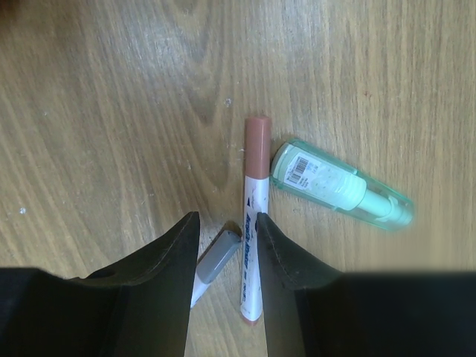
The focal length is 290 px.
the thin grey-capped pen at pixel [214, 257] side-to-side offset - Left: 0.8cm.
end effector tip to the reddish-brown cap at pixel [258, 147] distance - 3.9cm.
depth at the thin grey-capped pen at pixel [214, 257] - 16.4cm.
